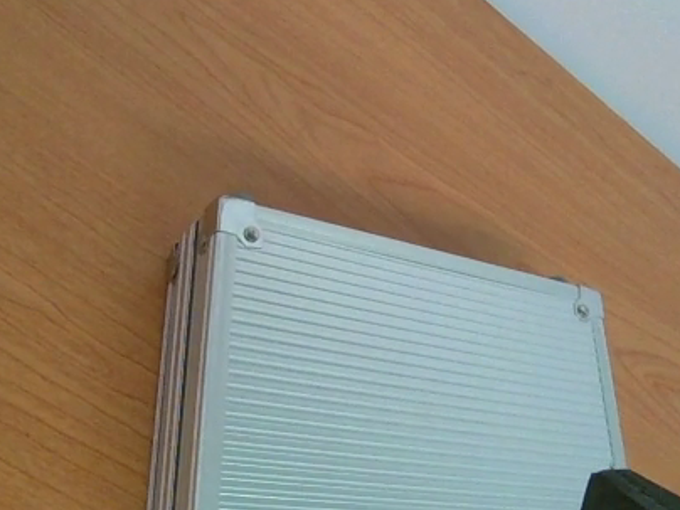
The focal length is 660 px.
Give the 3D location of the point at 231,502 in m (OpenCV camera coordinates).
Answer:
(-0.035, 0.081, 0.210)

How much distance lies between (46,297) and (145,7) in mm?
169

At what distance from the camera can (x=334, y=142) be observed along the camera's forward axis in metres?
0.374

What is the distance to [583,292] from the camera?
334 millimetres

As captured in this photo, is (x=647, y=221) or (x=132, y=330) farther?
(x=647, y=221)

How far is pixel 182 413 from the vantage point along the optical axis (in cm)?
22.7

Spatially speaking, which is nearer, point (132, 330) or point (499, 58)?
point (132, 330)

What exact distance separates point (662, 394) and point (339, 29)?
1.015 ft

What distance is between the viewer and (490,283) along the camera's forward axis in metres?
0.303

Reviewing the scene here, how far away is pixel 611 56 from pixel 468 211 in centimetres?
19.7

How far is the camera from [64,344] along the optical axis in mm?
259

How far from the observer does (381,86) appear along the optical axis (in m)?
0.410

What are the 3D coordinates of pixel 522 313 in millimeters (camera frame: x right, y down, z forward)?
(83, 27, 308)

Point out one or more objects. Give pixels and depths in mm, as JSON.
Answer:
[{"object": "ribbed lid", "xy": [399, 456], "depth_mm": 249}]

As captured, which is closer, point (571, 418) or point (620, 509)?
point (620, 509)

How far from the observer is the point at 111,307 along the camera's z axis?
0.275 m

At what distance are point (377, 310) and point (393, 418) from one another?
1.68 inches

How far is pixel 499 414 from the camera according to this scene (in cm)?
28.1
